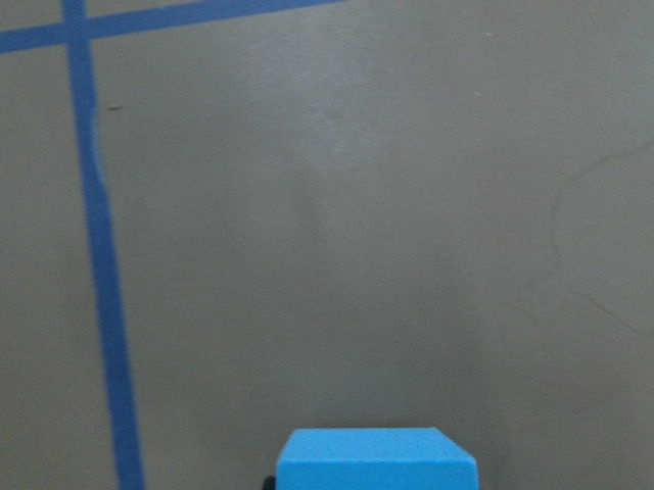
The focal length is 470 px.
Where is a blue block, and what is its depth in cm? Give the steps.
Pixel: (319, 458)
Endpoints: (279, 458), (473, 458)
Size in pixels = 473 - 279 = 194 px
Real size ≈ 5.2 cm
Distance = focal length × real size / size in pixels = 470 × 5.2 / 194 = 12.6 cm
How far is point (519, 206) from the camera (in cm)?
18.9
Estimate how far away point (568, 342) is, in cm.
18.0
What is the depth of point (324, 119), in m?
0.19
